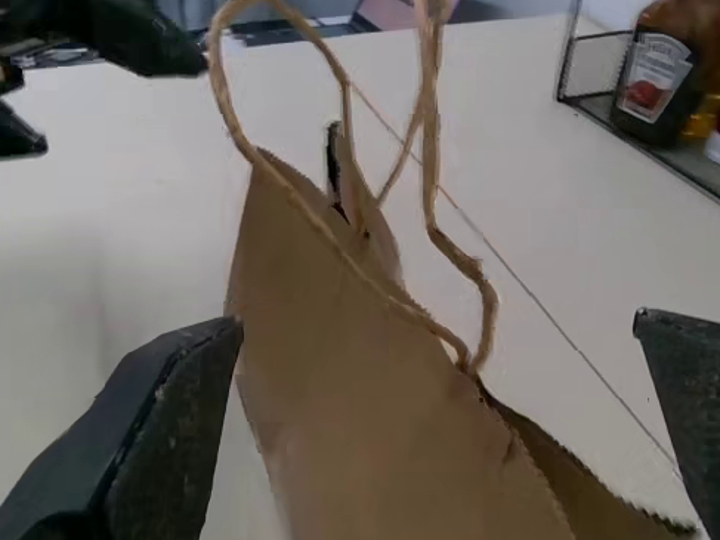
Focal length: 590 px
Query: Depth to point (39, 363), please. Tell me briefly.
Result: 329 mm from the camera.
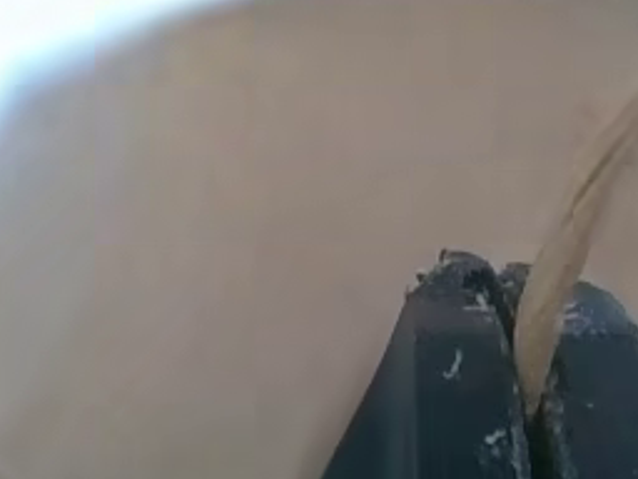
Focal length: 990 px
Query: Depth to point (464, 387), please. Tell me briefly.
Result: 68 mm from the camera.
